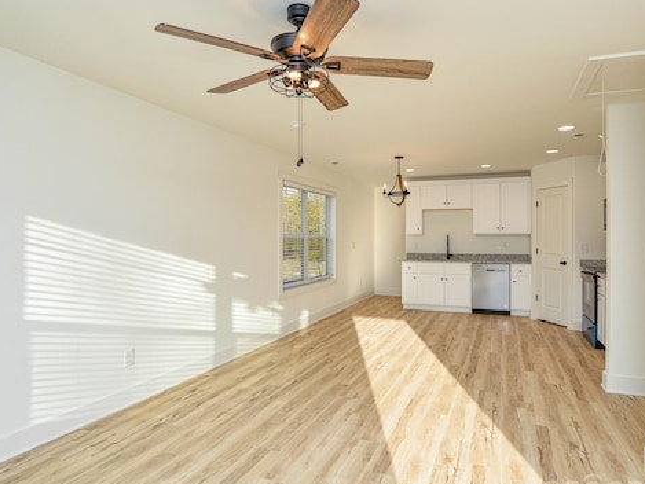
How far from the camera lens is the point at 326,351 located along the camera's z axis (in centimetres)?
460

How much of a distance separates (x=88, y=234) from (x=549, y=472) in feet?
10.5

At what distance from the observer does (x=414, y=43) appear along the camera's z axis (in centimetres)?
224

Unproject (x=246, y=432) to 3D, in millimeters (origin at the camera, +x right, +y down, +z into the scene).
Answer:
(-489, 1250, 2755)

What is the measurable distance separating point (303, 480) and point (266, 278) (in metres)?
2.89

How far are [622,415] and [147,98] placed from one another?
4200 millimetres

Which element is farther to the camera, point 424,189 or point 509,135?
point 424,189

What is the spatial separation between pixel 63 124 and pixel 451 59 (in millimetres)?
2520

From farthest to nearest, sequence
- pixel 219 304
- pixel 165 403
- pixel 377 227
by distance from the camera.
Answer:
pixel 377 227, pixel 219 304, pixel 165 403

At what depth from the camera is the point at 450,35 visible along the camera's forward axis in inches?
84.6

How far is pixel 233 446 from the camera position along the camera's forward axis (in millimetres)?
2584

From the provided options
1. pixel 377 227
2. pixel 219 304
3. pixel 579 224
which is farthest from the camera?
pixel 377 227

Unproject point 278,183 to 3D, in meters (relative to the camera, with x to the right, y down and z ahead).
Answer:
(-0.53, -0.73, 5.16)

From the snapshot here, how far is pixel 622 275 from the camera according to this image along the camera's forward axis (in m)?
3.13

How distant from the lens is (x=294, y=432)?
2.74 meters

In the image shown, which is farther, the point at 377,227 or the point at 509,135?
the point at 377,227

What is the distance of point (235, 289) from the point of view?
173 inches

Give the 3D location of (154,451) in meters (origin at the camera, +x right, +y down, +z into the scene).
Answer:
(-1.00, 1.26, 2.56)

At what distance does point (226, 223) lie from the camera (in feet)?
14.0

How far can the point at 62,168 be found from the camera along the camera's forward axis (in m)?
2.78

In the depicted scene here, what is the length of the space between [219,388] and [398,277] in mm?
5625

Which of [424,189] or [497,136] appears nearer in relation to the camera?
[497,136]

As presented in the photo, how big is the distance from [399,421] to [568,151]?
4137 mm
